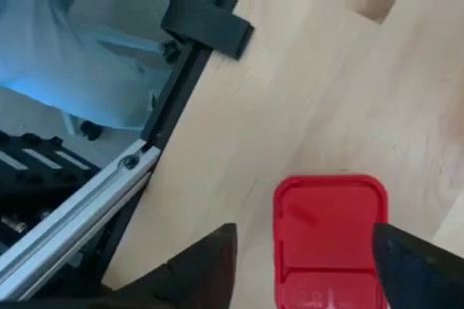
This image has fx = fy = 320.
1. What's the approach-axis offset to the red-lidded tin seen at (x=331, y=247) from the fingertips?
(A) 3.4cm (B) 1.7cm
B
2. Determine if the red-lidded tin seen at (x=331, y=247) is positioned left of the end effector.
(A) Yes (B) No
B
